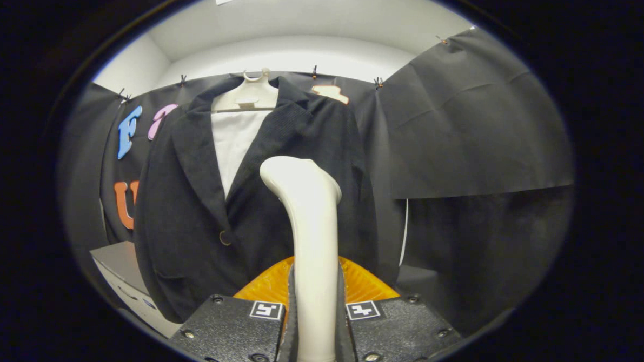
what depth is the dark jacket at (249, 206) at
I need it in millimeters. 207 millimeters
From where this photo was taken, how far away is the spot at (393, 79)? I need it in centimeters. 69.9 centimeters
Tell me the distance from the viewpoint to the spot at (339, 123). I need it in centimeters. 27.8 centimeters
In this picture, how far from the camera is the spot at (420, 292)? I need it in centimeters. 53.4 centimeters
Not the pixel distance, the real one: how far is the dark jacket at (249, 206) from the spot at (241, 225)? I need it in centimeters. 3.0 centimeters
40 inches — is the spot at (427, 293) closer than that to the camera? Yes
